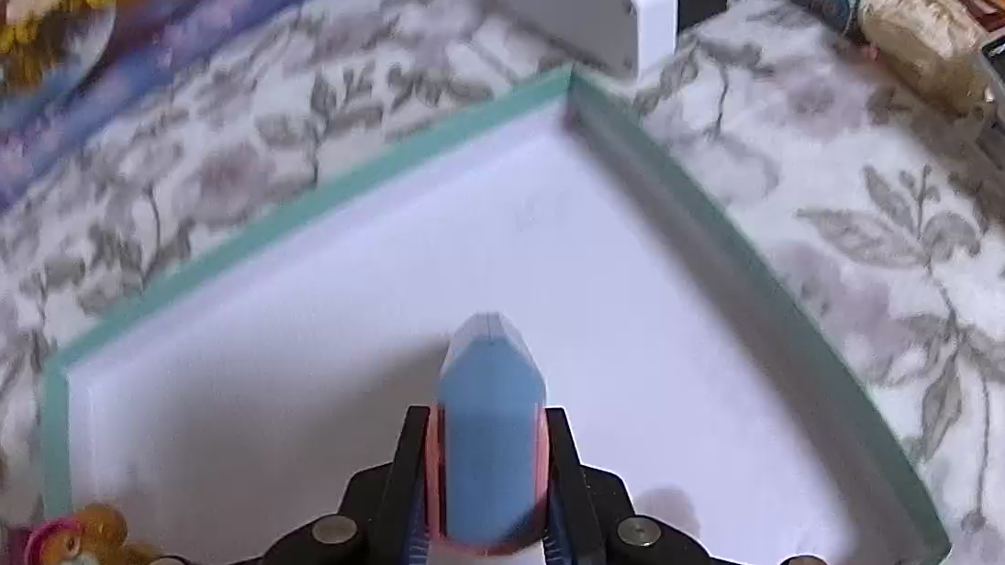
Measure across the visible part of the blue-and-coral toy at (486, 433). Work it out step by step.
Real span: about 2.2 cm
Edges: (427, 433), (549, 433)
Span in the image = 549 - 427 = 122 px
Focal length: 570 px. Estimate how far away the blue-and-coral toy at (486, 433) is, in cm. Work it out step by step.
Distance from the camera = focal length * real span / span in the image = 570 * 2.2 / 122 = 10.3 cm
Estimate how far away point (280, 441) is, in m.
0.195
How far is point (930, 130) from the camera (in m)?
0.198
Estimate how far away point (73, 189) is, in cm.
34.2
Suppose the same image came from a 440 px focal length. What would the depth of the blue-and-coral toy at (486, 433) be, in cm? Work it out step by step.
Distance from the camera = focal length * real span / span in the image = 440 * 2.2 / 122 = 7.9 cm
